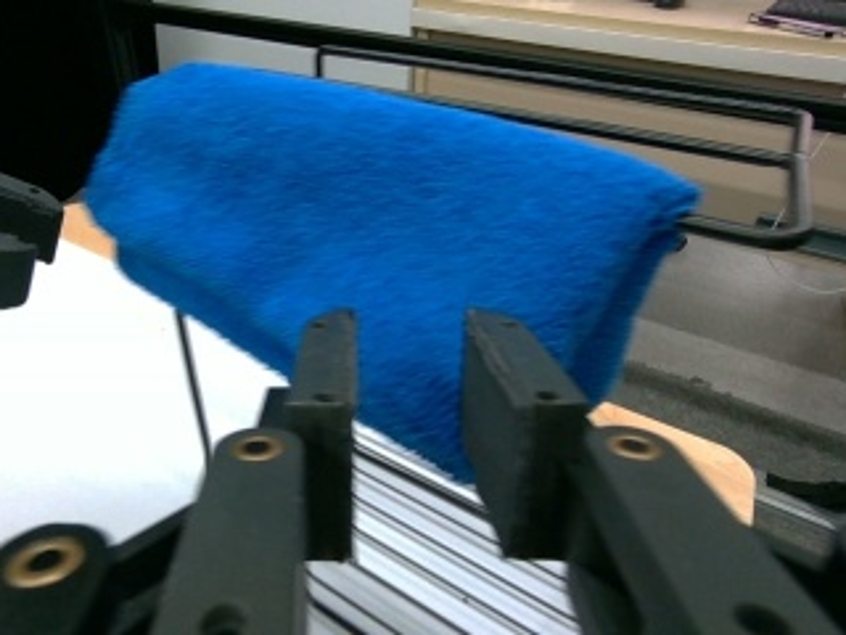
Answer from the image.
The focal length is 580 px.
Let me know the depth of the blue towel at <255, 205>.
15.8 cm
